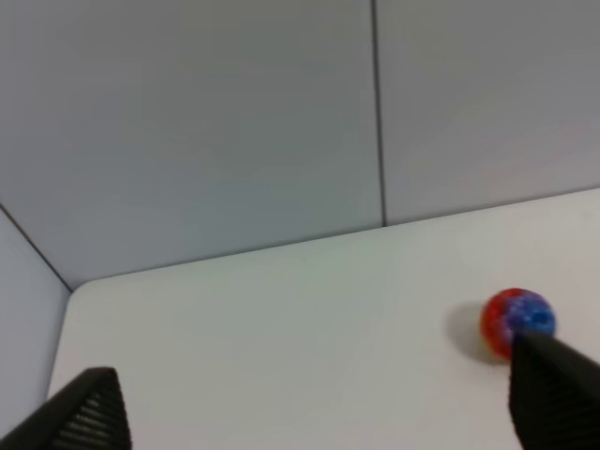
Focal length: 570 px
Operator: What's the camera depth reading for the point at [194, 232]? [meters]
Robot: 0.660 m.
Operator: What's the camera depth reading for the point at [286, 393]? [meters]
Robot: 0.567 m.
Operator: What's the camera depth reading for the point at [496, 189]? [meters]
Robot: 0.657 m.
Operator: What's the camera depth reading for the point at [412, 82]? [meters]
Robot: 0.539 m.
